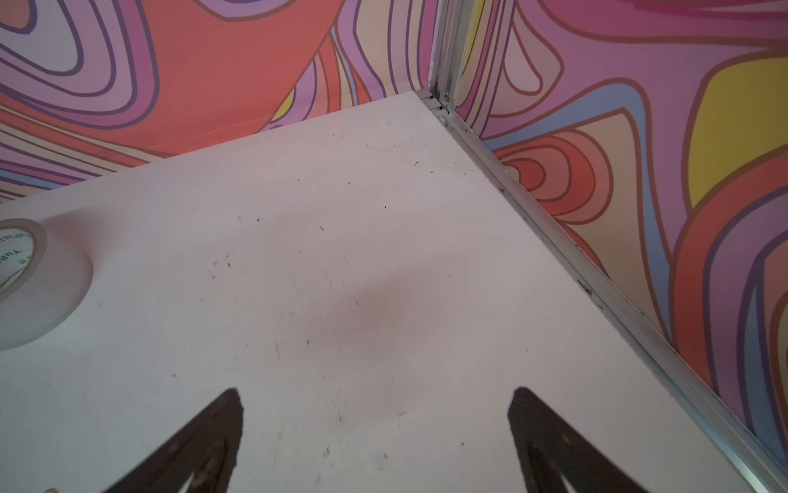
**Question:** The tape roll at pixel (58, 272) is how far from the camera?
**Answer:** About 240mm.

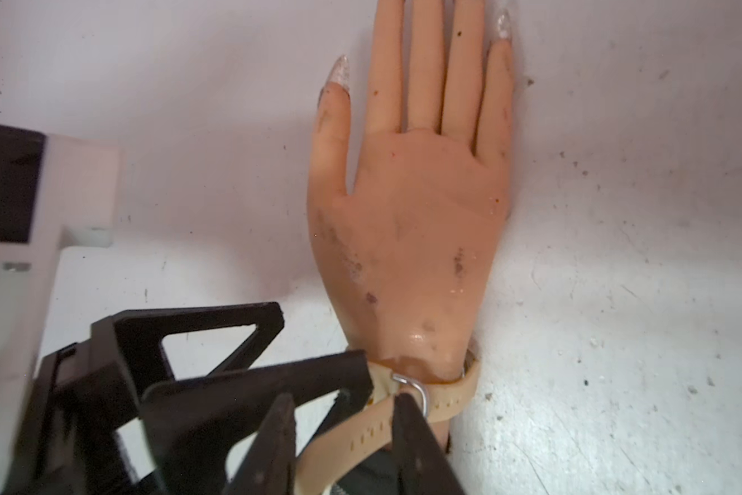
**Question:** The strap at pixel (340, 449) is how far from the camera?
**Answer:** About 118mm.

